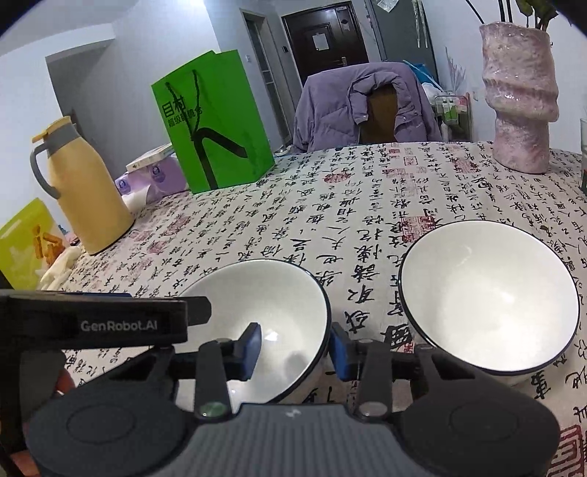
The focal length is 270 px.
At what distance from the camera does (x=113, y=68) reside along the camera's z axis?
2277mm

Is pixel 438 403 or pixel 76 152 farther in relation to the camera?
pixel 76 152

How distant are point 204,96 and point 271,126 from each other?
123.81 inches

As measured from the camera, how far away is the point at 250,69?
8.705 feet

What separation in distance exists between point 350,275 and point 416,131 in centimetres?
94.0

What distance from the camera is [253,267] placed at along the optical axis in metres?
0.185

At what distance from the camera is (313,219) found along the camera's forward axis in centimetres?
34.7

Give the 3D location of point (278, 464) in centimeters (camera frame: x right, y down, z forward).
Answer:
(-0.3, 3.6, 4.0)

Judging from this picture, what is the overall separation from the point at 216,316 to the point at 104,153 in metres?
4.561

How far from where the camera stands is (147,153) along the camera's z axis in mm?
605

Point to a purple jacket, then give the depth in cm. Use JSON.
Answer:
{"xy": [330, 104], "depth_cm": 97.5}

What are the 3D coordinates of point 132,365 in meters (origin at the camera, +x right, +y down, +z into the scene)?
(-0.053, 0.033, 0.074)

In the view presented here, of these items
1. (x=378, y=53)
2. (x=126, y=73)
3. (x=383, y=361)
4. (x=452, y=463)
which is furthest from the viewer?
(x=378, y=53)

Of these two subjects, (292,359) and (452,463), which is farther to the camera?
(292,359)

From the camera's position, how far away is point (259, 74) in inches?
112.83

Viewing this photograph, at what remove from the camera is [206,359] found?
0.266 feet

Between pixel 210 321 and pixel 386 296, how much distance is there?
142mm

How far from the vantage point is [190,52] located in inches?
82.44
